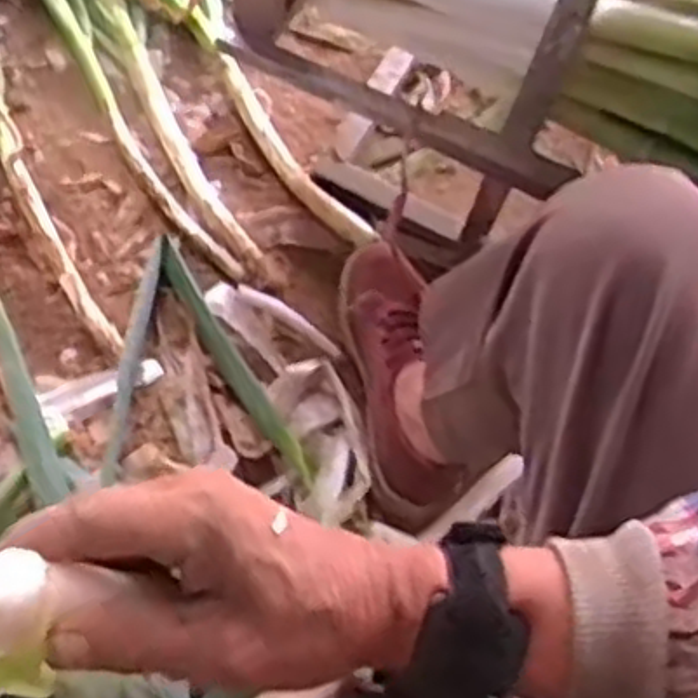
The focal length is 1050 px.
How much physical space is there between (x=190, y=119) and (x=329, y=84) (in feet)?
0.800

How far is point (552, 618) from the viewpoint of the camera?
0.384 metres

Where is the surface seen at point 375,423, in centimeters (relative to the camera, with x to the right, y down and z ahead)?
(2.0, 6.0, 88.1)

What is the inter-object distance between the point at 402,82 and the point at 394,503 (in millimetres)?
411

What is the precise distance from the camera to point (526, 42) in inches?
29.14

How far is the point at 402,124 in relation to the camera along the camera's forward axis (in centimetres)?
81.8

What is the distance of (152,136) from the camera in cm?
97.9

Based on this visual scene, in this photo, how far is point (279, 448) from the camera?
34.52 inches

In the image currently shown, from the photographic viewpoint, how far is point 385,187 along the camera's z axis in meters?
0.946

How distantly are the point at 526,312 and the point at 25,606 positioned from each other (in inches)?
12.56

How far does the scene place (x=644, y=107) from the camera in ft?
2.448

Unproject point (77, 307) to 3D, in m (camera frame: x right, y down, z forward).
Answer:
(-0.239, -0.038, 0.905)

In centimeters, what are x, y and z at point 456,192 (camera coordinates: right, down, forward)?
(10.2, -15.3, 101.4)

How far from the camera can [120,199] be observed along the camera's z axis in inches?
38.11

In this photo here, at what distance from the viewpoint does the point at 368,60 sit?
41.11 inches

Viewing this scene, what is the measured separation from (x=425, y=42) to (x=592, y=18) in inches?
5.59
